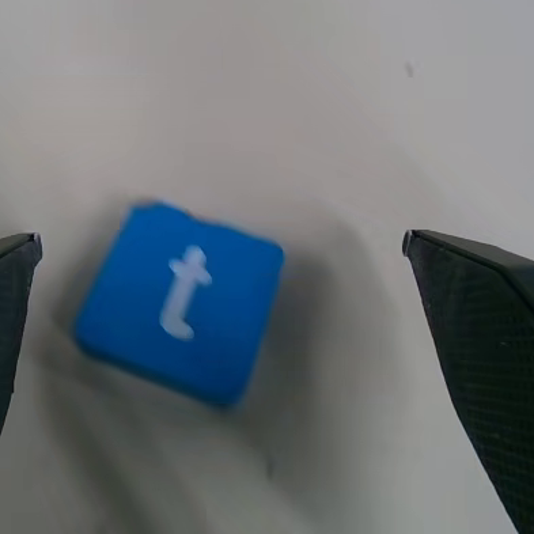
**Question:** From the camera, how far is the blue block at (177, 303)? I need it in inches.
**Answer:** about 4 in

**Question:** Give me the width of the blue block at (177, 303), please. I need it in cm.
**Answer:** about 3 cm

